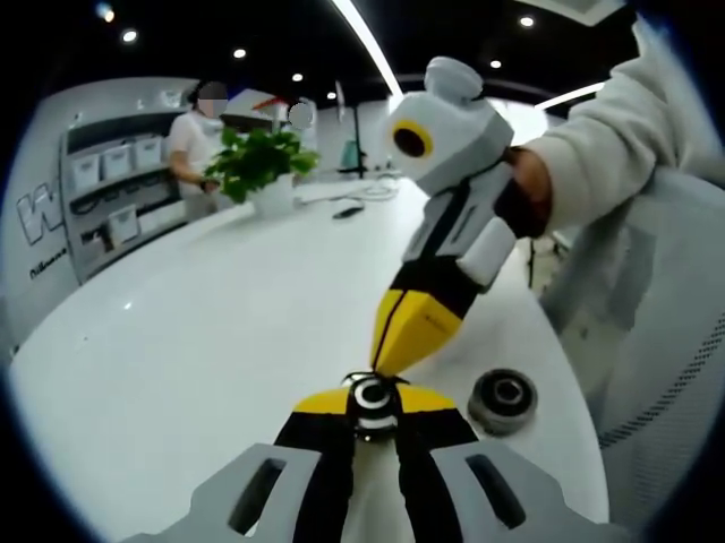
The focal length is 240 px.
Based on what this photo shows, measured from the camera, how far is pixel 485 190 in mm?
120

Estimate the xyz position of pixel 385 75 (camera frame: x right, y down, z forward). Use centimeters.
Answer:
(28.6, -353.9, 309.2)

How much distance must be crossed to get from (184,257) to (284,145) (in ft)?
1.385

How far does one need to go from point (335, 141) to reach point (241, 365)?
18.160ft

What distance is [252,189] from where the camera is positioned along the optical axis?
622mm

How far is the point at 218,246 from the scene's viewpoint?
48.0 cm

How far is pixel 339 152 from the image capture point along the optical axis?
478.1cm

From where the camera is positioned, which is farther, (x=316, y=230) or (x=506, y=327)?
(x=316, y=230)

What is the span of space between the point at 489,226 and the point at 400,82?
18.374 feet

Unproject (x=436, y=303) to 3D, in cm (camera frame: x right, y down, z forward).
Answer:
(3.2, 1.2, 11.1)

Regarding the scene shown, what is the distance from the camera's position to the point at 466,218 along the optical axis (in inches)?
4.83

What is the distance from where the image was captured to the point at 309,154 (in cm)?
64.2

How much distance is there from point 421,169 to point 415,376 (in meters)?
0.141

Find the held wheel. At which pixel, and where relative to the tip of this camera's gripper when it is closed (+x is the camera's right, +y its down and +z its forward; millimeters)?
(373, 396), offset (-1, 8, 8)

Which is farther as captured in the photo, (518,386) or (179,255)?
(179,255)

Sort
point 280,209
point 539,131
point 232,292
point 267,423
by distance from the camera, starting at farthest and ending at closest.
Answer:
point 539,131
point 280,209
point 232,292
point 267,423

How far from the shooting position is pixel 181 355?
16.8cm

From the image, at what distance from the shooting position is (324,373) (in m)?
0.160
